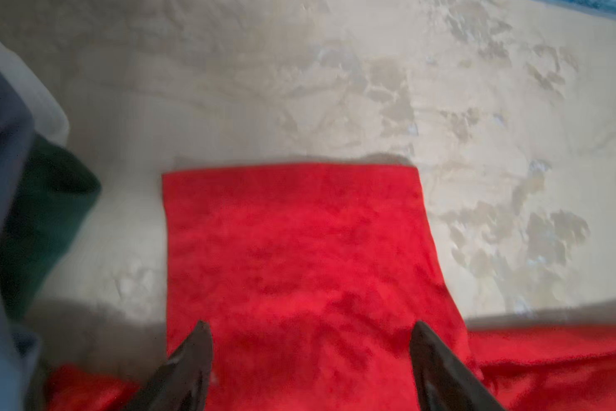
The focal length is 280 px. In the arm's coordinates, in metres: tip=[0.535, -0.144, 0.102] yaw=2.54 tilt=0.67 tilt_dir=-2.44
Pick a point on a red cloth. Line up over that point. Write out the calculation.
Red cloth: pixel (302, 257)
Spot straight below the gripper: (284, 287)
Offset right in the image ≈ 0.011 m
Offset up in the image ≈ 0.016 m
Image right, in the arm's axes = (cos(yaw), sin(yaw)) = (cos(2.54), sin(2.54)) = (-0.824, 0.566)
Image up, in the arm's axes = (-sin(yaw), cos(yaw)) = (-0.566, -0.824)
Move = offset right · image right + offset up · image up = 0.011 · (-0.824, 0.566) + 0.016 · (-0.566, -0.824) = (-0.018, -0.007) m
Target = tip + move = (0.535, -0.144) + (-0.018, -0.007) = (0.517, -0.151) m
Length of the move = √((-0.018)² + (-0.007)²) = 0.019 m
Already lined up (within 0.02 m)? 0.019 < 0.02, so yes
